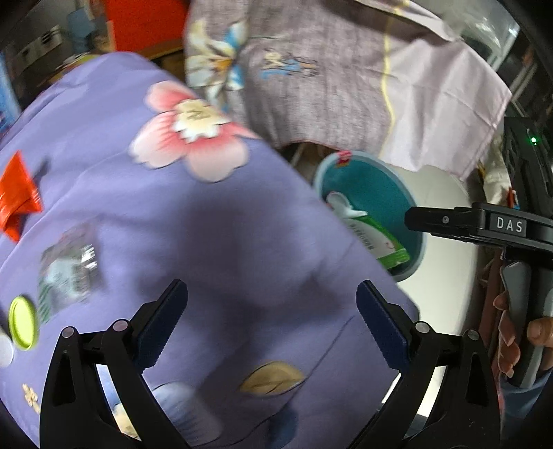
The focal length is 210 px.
**Question:** Less than 400mm from the camera: is that where the point at x=317, y=214 is? True or false?
**Answer:** True.

**Question:** Which of the point at x=209, y=370 and the point at x=317, y=131 is the camera farther from?
**Answer:** point at x=317, y=131

**Question:** Relative to the camera, is the point at x=159, y=95 nearer than the point at x=338, y=52? True or false?
**Answer:** True.

**Question:** Estimate how far from the lens the point at x=192, y=210 is. In millimetres, please.
**Answer:** 171

**Question:** Is the point at x=432, y=230 less than 200mm away from where the picture was taken? True or false?
**Answer:** True.

**Question:** Find the real distance, not the image one, between the point at x=209, y=370 and the point at x=159, y=95. In millimetres, please.
**Answer:** 277

